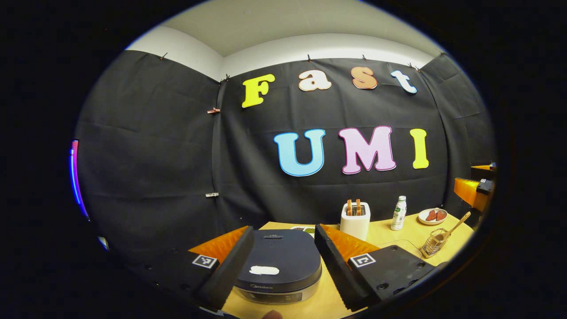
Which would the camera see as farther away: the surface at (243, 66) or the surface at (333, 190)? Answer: The more distant is the surface at (243, 66).
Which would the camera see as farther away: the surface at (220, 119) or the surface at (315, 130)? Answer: The more distant is the surface at (220, 119).
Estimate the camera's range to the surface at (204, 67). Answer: Its depth is about 93.2 centimetres.
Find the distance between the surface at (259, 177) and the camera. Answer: The camera is 89.3 centimetres from the surface at (259, 177).
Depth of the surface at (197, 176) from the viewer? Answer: Depth: 84.4 centimetres.
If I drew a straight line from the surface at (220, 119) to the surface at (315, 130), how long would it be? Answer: 77.8 centimetres or so.
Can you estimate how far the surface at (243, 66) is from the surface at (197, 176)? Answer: Straight line: 120.8 centimetres.
